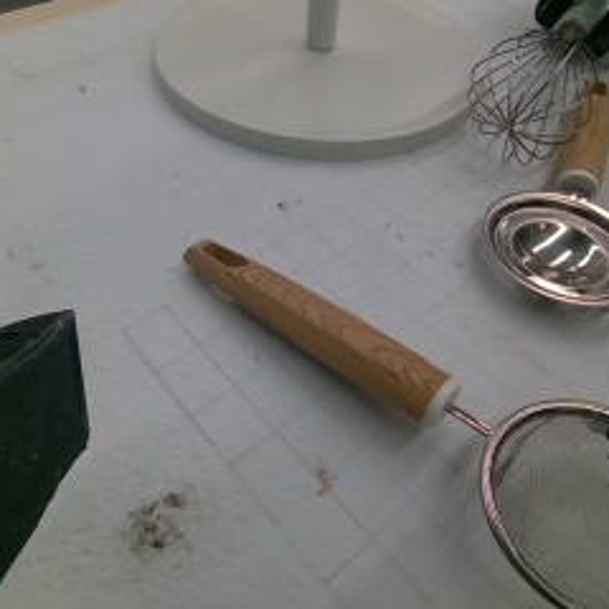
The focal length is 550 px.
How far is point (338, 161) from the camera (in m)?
0.294
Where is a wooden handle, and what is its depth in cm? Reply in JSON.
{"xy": [364, 356], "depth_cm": 19.0}
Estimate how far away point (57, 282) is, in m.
0.232
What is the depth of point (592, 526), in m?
0.180
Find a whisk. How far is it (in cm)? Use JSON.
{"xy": [536, 77], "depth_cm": 36.3}
